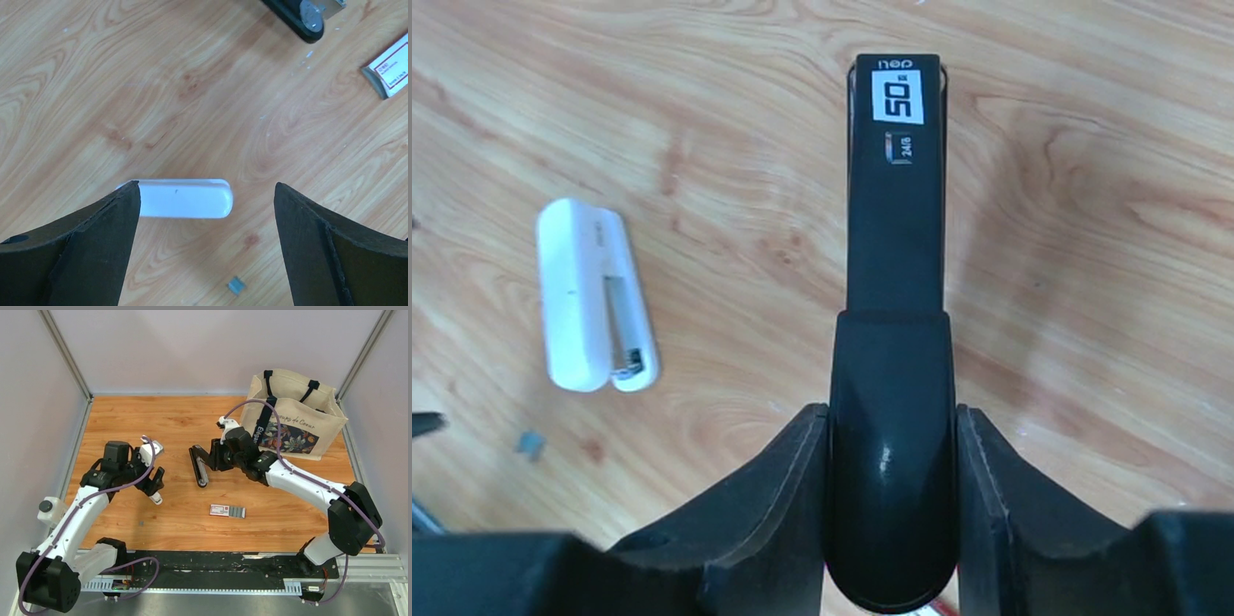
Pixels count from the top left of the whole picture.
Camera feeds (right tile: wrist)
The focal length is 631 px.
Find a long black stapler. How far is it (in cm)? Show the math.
Position in the image: (896, 293)
Edges: (836, 334), (950, 334)
Size in the image = 950 - 836 = 114 px
Physical size ≈ 2.6 cm
Distance from the camera = focal length · physical size / size in the image = 631 · 2.6 / 114 = 14.4 cm
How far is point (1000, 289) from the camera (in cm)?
28.0
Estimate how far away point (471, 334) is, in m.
0.41
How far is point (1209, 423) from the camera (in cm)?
24.8
